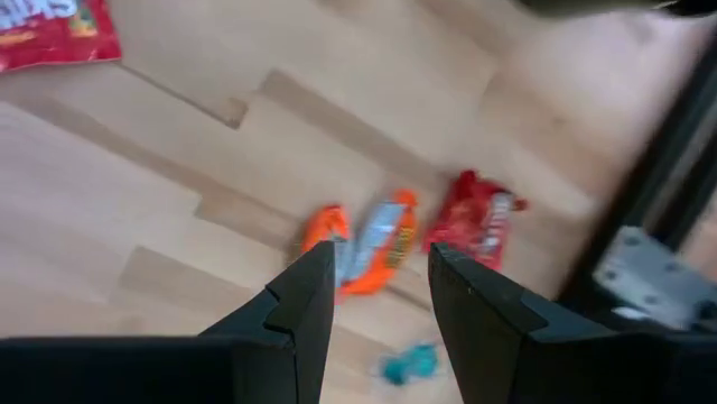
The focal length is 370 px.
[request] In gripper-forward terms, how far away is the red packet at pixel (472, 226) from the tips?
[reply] approximately 0.135 m
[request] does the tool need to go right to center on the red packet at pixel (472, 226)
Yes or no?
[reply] yes
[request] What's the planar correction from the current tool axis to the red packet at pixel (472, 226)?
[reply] right 0.069 m / down 0.050 m
